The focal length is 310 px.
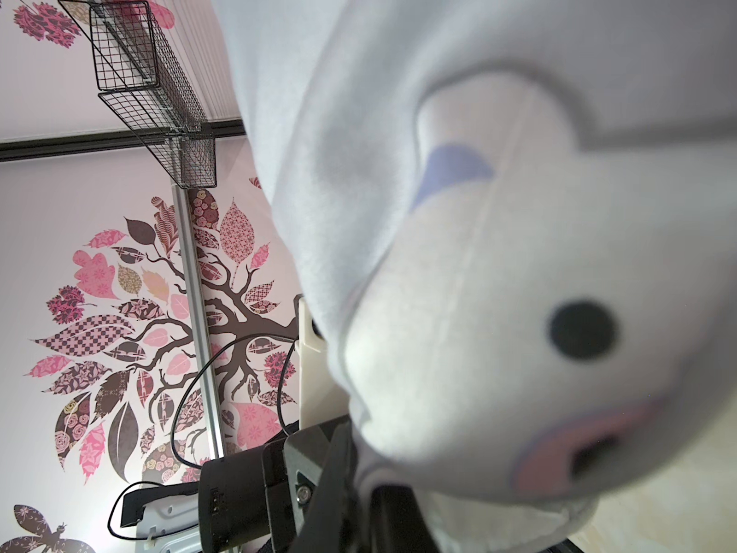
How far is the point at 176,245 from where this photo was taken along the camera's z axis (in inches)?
31.58

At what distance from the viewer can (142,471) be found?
0.72 meters

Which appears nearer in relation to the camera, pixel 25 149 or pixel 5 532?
pixel 5 532

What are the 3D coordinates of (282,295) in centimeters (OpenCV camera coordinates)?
(-23.7, 4.6, 84.8)

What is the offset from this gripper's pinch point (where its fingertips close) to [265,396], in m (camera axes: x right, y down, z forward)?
(-0.268, 0.238, 0.709)

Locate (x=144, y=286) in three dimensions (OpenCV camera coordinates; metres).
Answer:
(-0.562, 0.023, 0.775)

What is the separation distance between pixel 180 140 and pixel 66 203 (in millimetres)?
308

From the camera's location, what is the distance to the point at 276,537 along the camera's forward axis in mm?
167

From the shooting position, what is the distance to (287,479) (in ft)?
0.59

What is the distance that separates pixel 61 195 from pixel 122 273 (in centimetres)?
23.7

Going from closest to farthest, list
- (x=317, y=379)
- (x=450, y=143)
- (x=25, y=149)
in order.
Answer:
(x=450, y=143) → (x=317, y=379) → (x=25, y=149)

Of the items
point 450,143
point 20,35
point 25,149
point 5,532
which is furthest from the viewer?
point 25,149

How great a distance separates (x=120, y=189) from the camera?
2.601 feet

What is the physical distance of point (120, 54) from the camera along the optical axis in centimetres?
54.0

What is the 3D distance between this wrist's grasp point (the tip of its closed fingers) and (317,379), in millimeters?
116

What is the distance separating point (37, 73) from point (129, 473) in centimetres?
82.7

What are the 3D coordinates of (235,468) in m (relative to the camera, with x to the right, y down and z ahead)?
(-0.099, 0.132, 0.231)

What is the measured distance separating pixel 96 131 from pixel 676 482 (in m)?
1.15

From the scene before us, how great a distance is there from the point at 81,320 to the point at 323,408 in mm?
844

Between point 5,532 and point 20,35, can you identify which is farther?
point 5,532

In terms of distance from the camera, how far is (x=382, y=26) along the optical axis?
0.05 meters

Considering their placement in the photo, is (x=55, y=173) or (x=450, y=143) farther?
(x=55, y=173)

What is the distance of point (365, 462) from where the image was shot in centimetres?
7.2

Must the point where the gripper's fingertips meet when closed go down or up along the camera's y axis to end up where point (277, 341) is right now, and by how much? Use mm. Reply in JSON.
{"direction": "down", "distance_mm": 111}

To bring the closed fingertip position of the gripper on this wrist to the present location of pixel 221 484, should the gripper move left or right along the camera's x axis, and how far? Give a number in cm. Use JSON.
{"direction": "left", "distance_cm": 10.5}

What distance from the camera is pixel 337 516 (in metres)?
0.07

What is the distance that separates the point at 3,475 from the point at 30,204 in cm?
56.9
